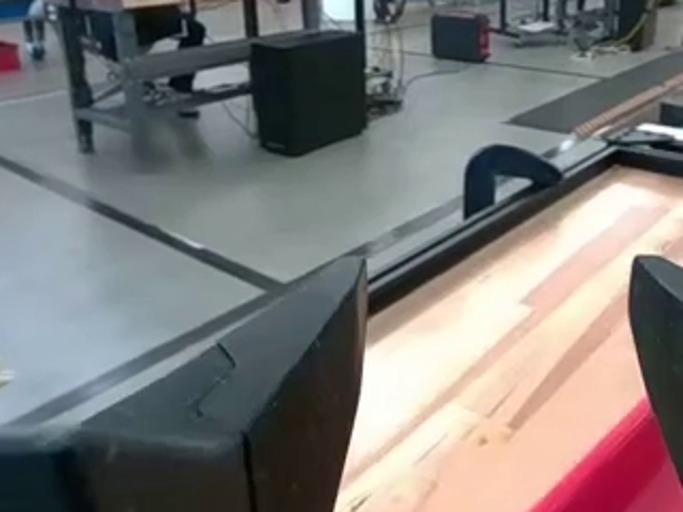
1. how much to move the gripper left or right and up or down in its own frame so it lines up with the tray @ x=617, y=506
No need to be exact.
7 centimeters right; 20 centimeters down.
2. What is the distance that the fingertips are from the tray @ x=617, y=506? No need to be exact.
25 centimeters.
